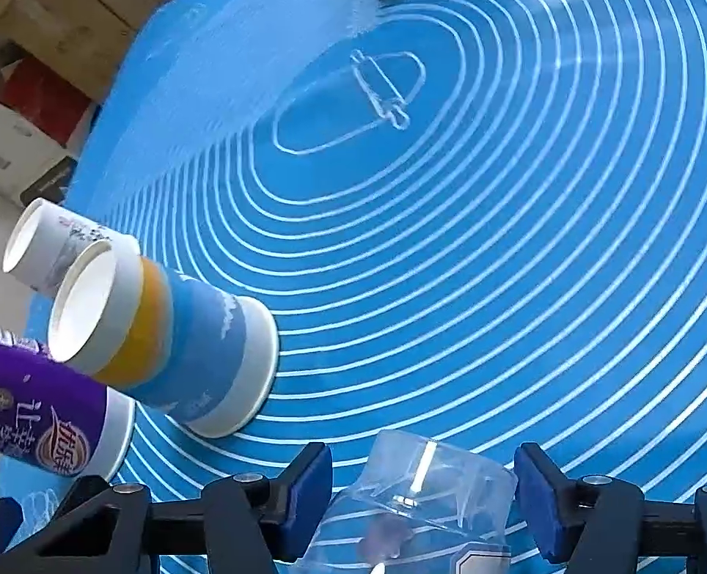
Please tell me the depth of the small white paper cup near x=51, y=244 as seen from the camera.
29.7 centimeters.

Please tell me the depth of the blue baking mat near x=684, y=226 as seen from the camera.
16.5 centimeters.

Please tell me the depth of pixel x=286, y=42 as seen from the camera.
36.9 centimeters.

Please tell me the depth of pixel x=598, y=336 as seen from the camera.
16.8 centimeters.

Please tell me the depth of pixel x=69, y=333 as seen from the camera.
19.3 centimeters.

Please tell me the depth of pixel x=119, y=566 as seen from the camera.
6.5 centimeters.

